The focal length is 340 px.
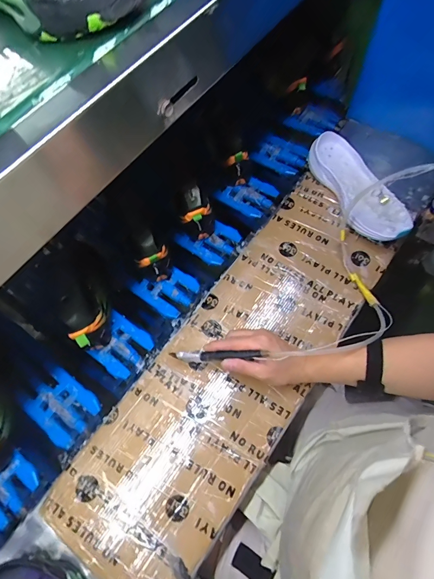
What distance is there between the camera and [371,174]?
0.703 metres

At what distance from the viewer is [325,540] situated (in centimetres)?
33.7

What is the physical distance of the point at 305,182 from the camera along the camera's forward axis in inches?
28.94

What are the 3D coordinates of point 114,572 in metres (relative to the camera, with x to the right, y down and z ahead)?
(-0.138, 0.382, 0.460)

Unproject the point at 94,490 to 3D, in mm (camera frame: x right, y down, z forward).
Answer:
(-181, 297, 502)

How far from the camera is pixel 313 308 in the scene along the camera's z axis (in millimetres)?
602

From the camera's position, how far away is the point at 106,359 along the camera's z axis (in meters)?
0.628

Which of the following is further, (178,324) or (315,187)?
(315,187)

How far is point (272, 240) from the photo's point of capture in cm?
66.8

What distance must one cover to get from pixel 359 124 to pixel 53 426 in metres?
0.907

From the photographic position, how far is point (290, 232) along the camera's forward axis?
2.213 ft

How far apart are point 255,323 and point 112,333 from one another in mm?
273

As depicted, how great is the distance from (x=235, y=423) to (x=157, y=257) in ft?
0.992

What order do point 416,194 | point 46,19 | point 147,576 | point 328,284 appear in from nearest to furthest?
point 46,19
point 147,576
point 328,284
point 416,194

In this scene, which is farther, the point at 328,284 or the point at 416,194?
the point at 416,194

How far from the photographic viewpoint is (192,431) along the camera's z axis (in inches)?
20.82

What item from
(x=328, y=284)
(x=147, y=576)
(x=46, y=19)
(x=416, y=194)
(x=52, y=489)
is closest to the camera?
(x=46, y=19)

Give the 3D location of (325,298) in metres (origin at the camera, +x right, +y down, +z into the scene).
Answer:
(0.195, 0.016, 0.611)

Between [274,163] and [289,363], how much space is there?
0.538 meters

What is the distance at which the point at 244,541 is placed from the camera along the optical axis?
1.752 feet

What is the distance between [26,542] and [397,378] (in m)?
0.569

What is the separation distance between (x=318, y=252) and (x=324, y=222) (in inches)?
2.75
